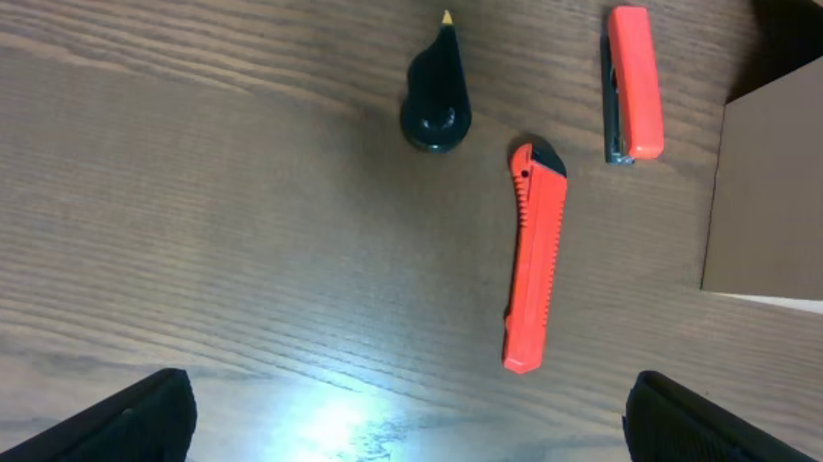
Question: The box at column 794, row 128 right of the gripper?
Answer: Yes.

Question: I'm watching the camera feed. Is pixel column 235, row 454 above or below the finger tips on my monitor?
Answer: Below.

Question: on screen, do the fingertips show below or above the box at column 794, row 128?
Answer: Below.

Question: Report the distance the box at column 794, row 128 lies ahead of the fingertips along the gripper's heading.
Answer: 0.191 m.

